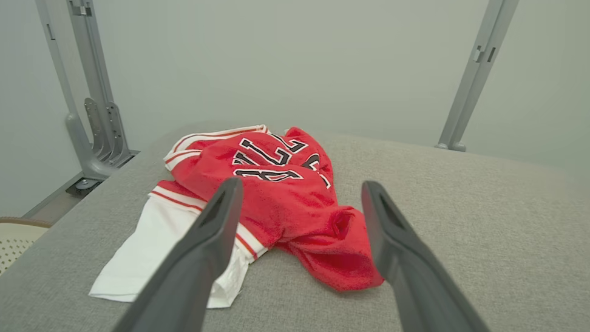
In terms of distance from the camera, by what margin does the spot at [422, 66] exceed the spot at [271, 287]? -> 18.7 in
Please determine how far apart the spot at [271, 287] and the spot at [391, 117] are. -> 25.8 in
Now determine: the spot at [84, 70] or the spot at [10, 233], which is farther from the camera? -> the spot at [84, 70]
